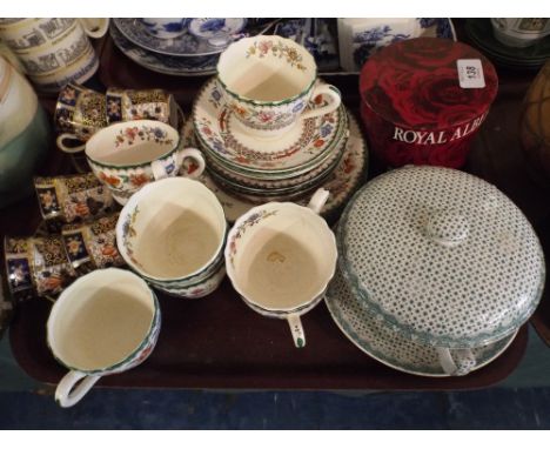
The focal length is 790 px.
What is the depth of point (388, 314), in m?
0.600
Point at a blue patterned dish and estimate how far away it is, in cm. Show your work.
Location: (165, 60)
Edges: (115, 45), (214, 72)
Apparent span = √((214 - 115)² + (72 - 45)²) = 103 px
Physical span ≈ 10.4 cm
Depth = focal length · physical span / apparent span = 790 · 10.4 / 103 = 79.8 cm
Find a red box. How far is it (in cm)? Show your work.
Location: (426, 100)
Edges: (369, 140), (487, 59)
Apparent span = √((487 - 369)² + (140 - 59)²) = 143 px
Physical span ≈ 12.3 cm
Depth = focal length · physical span / apparent span = 790 · 12.3 / 143 = 68.0 cm
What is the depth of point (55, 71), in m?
0.796
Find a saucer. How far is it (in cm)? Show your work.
Location: (393, 341)
Edges: (327, 306), (475, 369)
Apparent span = √((475 - 327)² + (369 - 306)²) = 161 px
Physical span ≈ 13.5 cm
Depth = focal length · physical span / apparent span = 790 · 13.5 / 161 = 66.2 cm
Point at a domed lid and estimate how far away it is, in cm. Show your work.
Location: (441, 257)
Edges: (344, 210), (537, 302)
Apparent span = √((537 - 344)² + (302 - 210)²) = 214 px
Physical span ≈ 16.3 cm
Depth = focal length · physical span / apparent span = 790 · 16.3 / 214 = 60.2 cm
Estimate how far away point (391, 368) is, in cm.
66.7
